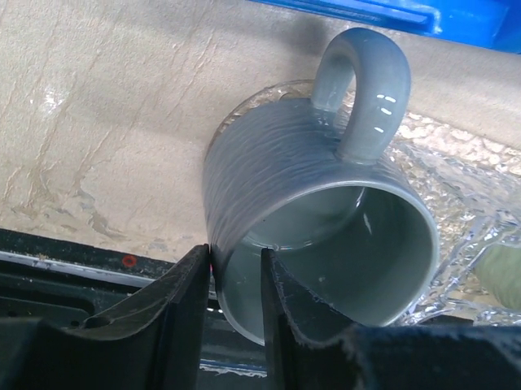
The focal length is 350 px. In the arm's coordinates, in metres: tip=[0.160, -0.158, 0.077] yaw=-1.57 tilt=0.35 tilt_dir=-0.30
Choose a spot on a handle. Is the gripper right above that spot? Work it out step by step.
Handle: at (364, 54)
Spot straight below the gripper: (235, 254)
Offset right in the picture ≈ 0.045 m
Offset up in the picture ≈ 0.078 m
Picture right, in the arm's axes = (cos(yaw), sin(yaw)) = (cos(-1.57), sin(-1.57)) = (0.001, -1.000)
Picture up, in the arm's axes = (-sin(yaw), cos(yaw)) = (1.000, 0.001)
Move = offset right × picture right + offset up × picture up = 0.045 × (0.001, -1.000) + 0.078 × (1.000, 0.001) = (0.078, -0.045) m
New position = tip + move = (0.160, -0.158) + (0.078, -0.045) = (0.238, -0.203) m
Distance to move = √(0.078² + (-0.045)²) = 0.090 m
Lined up (within 0.02 m)? 0.090 ≥ 0.02, so no
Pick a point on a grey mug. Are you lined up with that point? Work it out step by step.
Grey mug: at (282, 154)
Spot straight below the gripper: (235, 254)
Offset right in the picture ≈ 0.019 m
Offset up in the picture ≈ 0.042 m
Picture right, in the arm's axes = (cos(yaw), sin(yaw)) = (cos(-1.57), sin(-1.57)) = (0.001, -1.000)
Picture up, in the arm's axes = (-sin(yaw), cos(yaw)) = (1.000, 0.001)
Move = offset right × picture right + offset up × picture up = 0.019 × (0.001, -1.000) + 0.042 × (1.000, 0.001) = (0.042, -0.019) m
New position = tip + move = (0.160, -0.158) + (0.042, -0.019) = (0.202, -0.177) m
Distance to move = √(0.042² + (-0.019)²) = 0.046 m
Lined up (within 0.02 m)? 0.046 ≥ 0.02, so no
